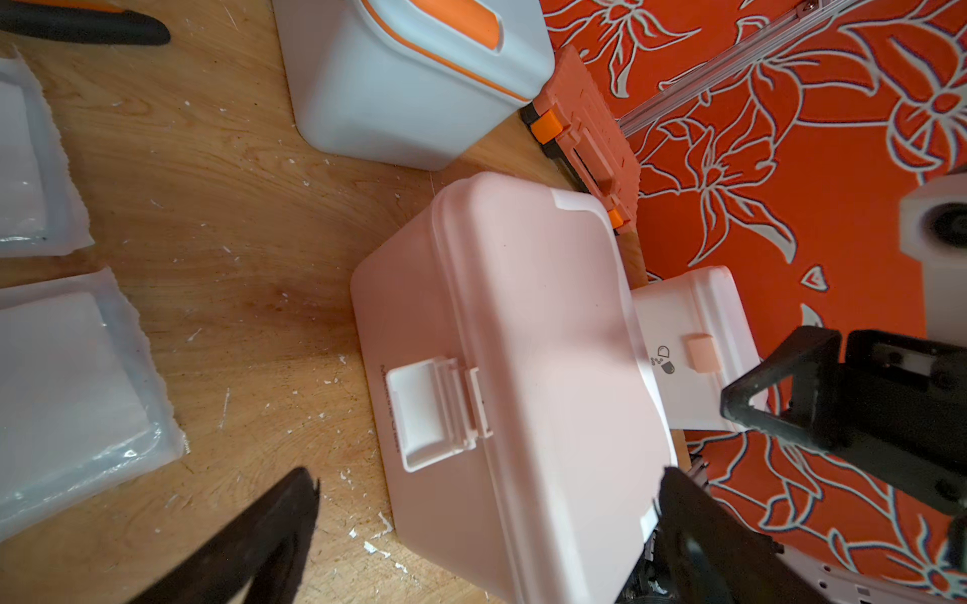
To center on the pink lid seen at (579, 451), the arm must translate right.
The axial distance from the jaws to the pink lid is 2.1 inches.
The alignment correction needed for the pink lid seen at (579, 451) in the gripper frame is 1.7 inches to the right and 2.1 inches down.
